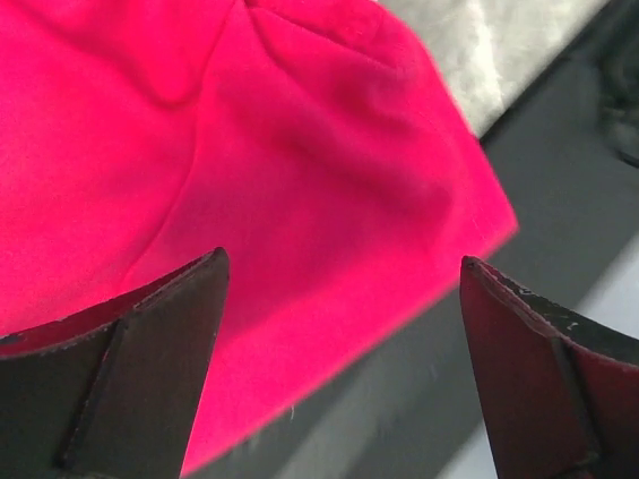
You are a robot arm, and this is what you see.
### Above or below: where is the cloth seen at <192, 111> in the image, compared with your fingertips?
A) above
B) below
A) above

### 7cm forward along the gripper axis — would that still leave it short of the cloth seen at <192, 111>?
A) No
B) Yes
A) No

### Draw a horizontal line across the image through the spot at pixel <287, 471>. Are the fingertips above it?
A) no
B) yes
B) yes

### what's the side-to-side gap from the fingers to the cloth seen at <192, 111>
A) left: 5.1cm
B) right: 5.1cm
A) left: 5.1cm

